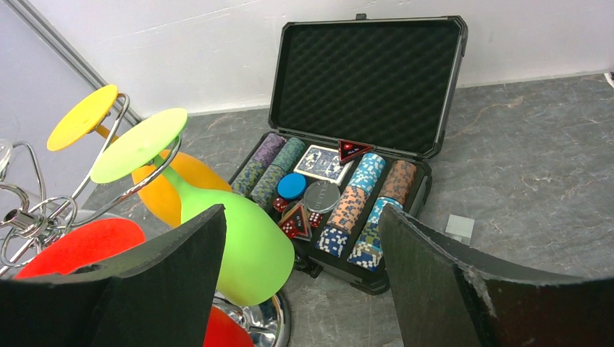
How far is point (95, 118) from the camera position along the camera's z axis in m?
0.250

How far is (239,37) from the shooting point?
26.72 inches

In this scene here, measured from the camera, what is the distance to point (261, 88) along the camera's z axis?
30.77 inches

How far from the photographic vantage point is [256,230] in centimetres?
26.6

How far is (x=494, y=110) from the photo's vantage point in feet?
1.830

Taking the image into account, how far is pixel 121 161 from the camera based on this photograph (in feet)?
0.670

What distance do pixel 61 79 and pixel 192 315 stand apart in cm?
97.1

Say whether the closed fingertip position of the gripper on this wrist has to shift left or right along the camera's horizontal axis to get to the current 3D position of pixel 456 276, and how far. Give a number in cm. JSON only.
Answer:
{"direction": "right", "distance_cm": 3.7}

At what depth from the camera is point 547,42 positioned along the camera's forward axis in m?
0.541

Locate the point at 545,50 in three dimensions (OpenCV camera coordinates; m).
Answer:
(0.429, -0.221, 0.553)

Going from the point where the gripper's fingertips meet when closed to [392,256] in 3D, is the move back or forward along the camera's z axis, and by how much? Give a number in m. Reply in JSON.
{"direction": "back", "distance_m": 0.023}

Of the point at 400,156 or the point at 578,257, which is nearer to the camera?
the point at 578,257

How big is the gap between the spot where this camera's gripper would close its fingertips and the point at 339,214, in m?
0.308

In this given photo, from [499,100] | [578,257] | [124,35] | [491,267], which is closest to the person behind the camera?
[491,267]

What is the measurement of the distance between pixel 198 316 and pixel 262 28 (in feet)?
2.129

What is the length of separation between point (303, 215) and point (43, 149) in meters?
0.720

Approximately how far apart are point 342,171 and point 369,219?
0.101 metres

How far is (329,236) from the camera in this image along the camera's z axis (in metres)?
0.436

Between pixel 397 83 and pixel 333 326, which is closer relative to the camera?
pixel 333 326

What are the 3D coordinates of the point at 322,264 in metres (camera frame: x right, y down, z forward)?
(0.023, 0.123, 0.429)

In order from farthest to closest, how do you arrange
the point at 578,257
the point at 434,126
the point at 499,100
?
the point at 499,100 > the point at 434,126 > the point at 578,257

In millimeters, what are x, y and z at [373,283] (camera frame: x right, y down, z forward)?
(87, 137, 394)

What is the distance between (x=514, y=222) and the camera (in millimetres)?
432

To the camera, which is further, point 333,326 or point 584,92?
point 584,92

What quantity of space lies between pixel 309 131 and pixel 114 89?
0.374 m

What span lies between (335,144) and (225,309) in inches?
12.56

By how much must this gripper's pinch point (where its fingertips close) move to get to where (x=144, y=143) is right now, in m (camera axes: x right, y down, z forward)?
(-0.108, -0.038, 0.063)
